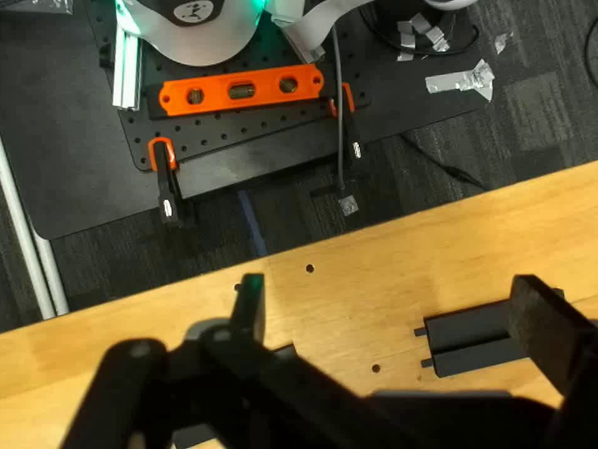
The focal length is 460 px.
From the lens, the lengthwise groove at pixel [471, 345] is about 485 millimetres away.
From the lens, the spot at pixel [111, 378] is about 96 millimetres away.
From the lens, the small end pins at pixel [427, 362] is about 498 millimetres away.
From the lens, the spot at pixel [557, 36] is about 1341 millimetres away.
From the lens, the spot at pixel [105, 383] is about 95 millimetres away.
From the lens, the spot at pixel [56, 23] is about 563 millimetres away.
